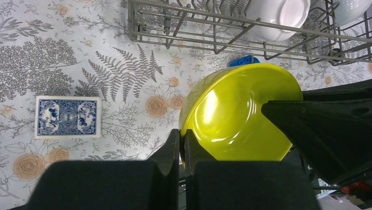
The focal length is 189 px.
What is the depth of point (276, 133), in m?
0.18
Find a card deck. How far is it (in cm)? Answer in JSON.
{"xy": [68, 116], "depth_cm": 28.7}
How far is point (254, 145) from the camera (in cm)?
19.3
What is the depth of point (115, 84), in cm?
32.8
